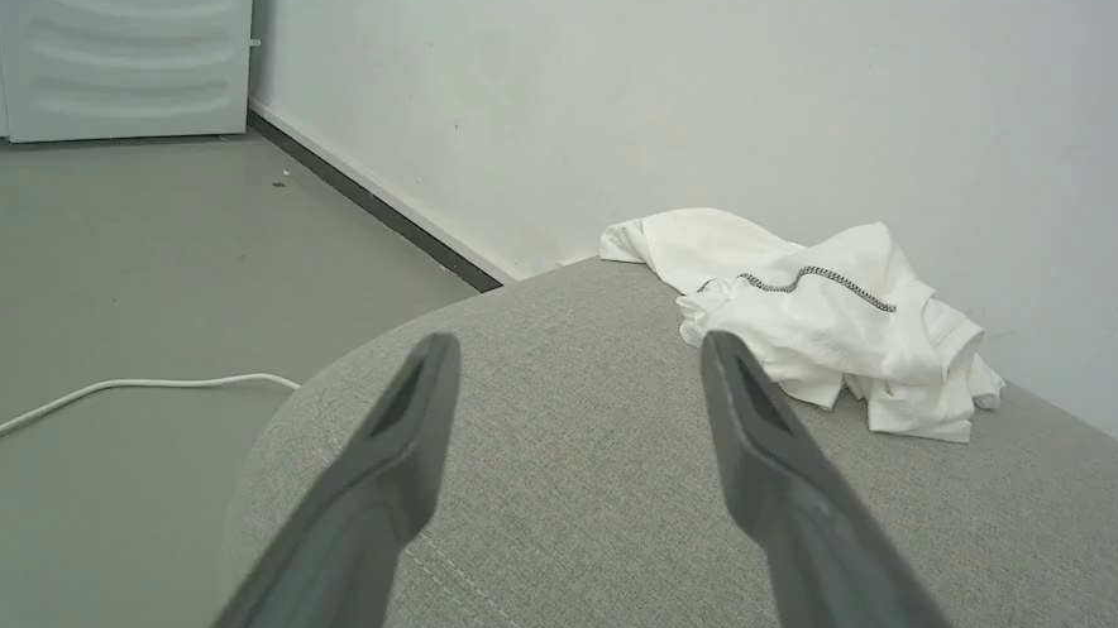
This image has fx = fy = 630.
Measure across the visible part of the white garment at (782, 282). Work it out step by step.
Real span ≈ 29.6 cm
Edge pixels: (653, 216), (1000, 394)
Span in pixels = sqrt((1000 - 653)^2 + (394 - 216)^2) = 390 px
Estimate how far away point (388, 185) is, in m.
1.245
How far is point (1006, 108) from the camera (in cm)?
62.4
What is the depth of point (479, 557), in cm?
26.9
